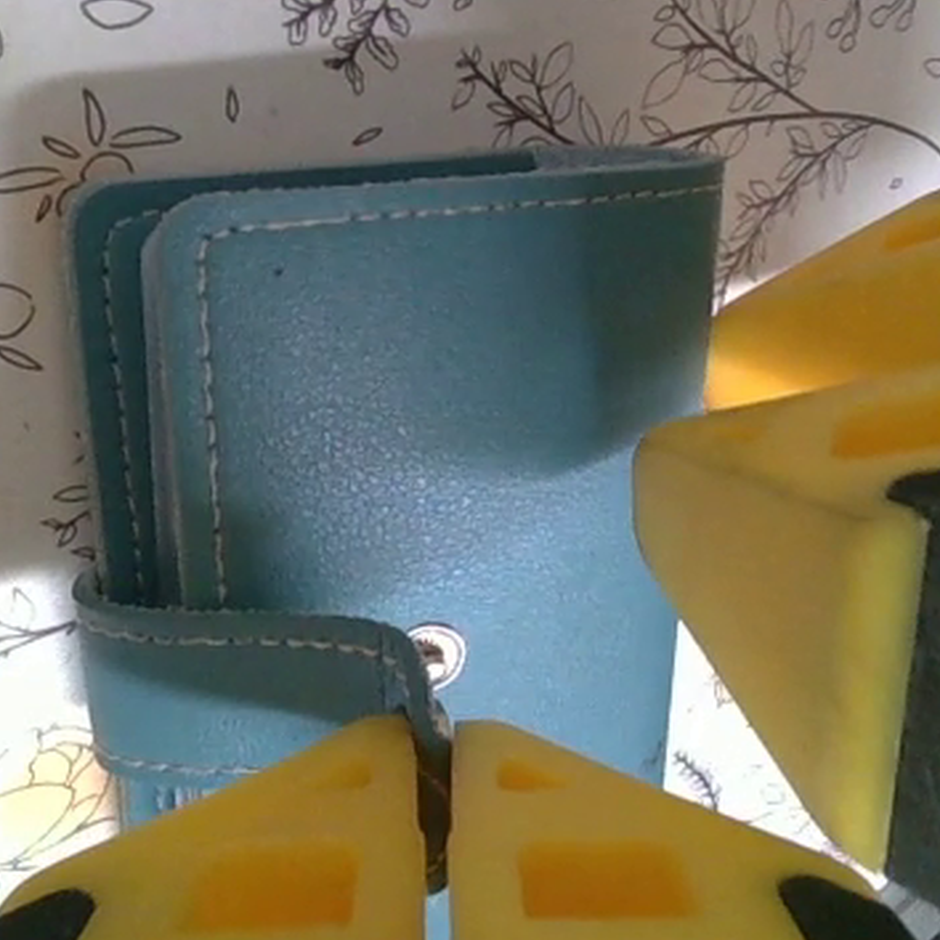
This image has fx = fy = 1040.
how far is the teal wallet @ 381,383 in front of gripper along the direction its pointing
Approximately 22 mm

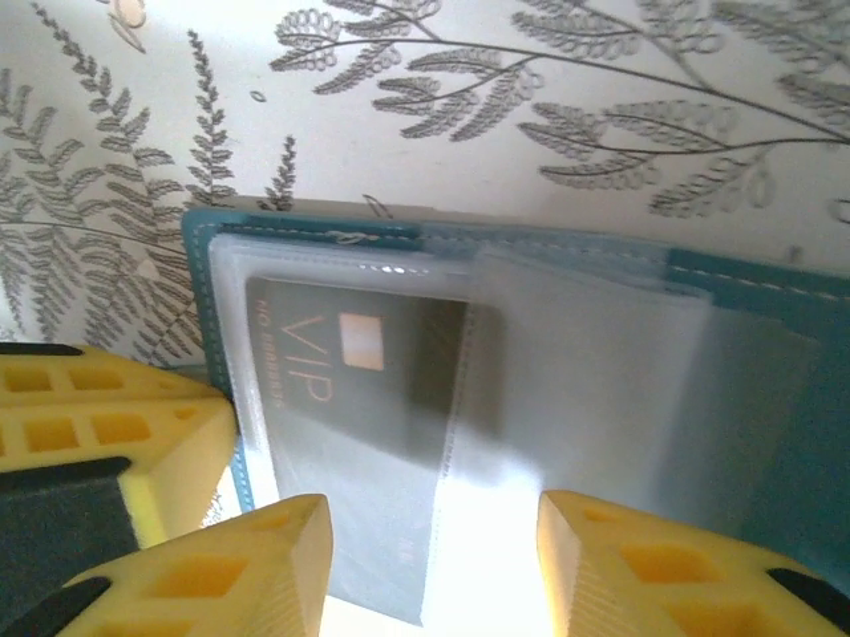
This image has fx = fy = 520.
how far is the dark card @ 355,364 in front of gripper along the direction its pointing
Approximately 25 mm

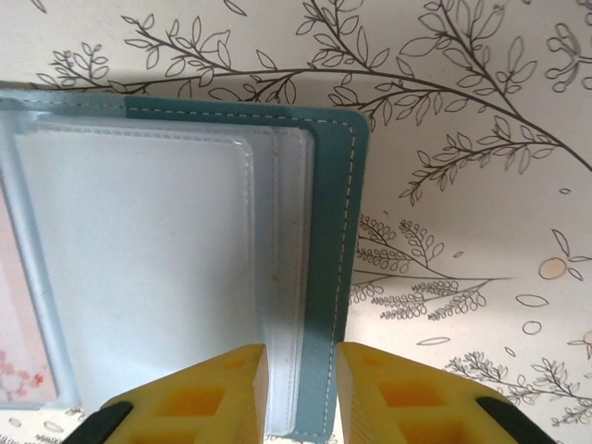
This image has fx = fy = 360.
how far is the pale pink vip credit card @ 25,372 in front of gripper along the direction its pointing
Approximately 12 mm

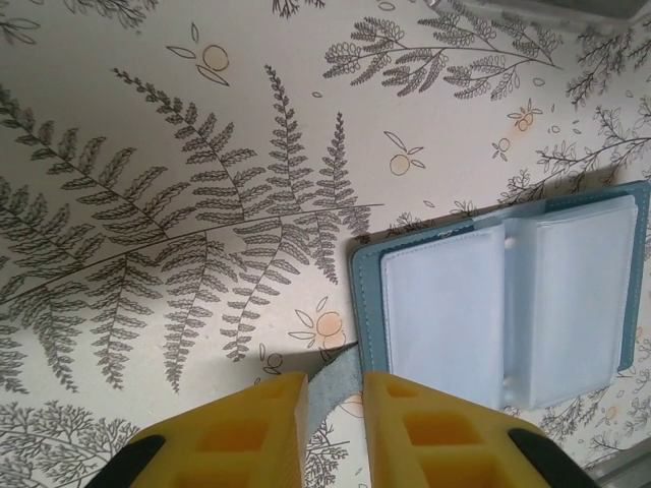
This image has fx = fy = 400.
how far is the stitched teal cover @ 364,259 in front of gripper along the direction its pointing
Approximately 61 mm

